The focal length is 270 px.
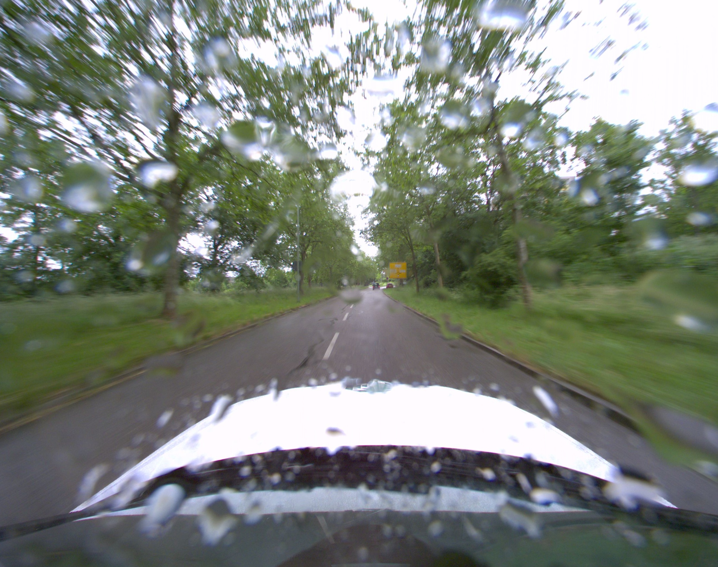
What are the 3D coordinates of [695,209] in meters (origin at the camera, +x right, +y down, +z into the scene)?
(25.86, -5.59, 20.96)

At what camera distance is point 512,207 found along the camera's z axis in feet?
29.2

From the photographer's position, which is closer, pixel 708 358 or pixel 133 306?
pixel 708 358

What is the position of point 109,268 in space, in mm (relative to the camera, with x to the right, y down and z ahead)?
(-25417, -1276, 26823)

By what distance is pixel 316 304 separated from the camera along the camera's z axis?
22.6m

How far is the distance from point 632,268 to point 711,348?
7.45 metres

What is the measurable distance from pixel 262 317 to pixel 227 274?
7.90m

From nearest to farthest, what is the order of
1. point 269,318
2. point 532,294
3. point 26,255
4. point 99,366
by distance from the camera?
1. point 99,366
2. point 532,294
3. point 269,318
4. point 26,255

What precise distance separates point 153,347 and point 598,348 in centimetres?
909

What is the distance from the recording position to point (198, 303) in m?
13.3

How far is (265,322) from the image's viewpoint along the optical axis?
11.8 m

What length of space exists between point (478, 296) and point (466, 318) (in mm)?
5476

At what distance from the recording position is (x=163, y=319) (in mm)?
9446

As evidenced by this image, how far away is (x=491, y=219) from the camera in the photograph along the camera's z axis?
66.6ft

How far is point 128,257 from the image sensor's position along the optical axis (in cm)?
2772

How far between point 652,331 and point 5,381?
10756 millimetres

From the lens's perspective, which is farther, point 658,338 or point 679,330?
point 658,338

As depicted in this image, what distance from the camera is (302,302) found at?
2116 cm

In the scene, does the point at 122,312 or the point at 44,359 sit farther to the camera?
the point at 122,312

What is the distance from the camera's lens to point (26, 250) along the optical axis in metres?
22.5

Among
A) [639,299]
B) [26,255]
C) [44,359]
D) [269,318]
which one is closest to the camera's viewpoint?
[44,359]

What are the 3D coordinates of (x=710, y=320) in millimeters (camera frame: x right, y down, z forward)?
(6054, 669, 4698)

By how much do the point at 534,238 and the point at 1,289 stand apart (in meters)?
36.4
